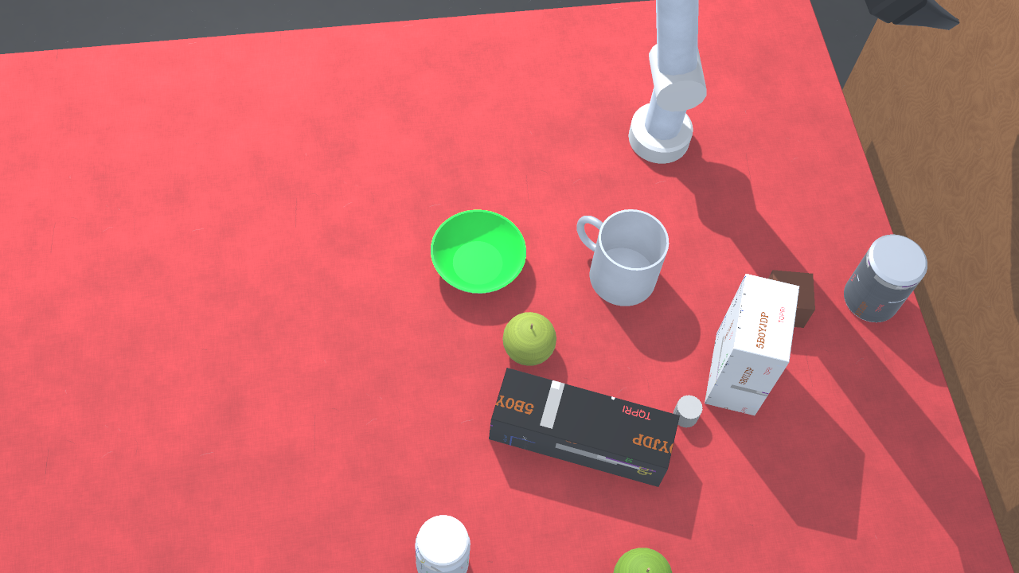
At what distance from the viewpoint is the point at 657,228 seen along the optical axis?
149.1 centimetres

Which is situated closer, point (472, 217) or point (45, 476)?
point (45, 476)

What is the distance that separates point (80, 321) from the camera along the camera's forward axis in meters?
1.479

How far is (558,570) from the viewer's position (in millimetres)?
1364

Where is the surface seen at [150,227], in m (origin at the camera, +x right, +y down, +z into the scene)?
(-0.475, -0.078, 1.549)

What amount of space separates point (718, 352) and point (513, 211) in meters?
0.343

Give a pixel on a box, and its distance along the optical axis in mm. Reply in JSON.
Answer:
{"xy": [752, 344], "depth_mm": 1334}

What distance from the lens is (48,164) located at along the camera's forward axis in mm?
1586

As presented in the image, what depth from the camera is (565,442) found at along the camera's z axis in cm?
137.5

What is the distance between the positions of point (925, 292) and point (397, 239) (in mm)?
873

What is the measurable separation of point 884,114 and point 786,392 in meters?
0.676

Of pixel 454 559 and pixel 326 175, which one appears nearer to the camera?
pixel 454 559

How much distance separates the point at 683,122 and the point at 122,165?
77.1 centimetres

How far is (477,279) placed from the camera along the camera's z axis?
1535mm

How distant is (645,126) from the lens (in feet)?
5.339

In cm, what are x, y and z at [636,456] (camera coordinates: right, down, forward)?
(14.8, 19.8, 136.5)

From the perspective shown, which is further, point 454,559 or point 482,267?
point 482,267

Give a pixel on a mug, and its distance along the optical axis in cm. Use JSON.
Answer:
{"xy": [629, 249], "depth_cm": 157.0}

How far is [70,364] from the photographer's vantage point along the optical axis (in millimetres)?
1451
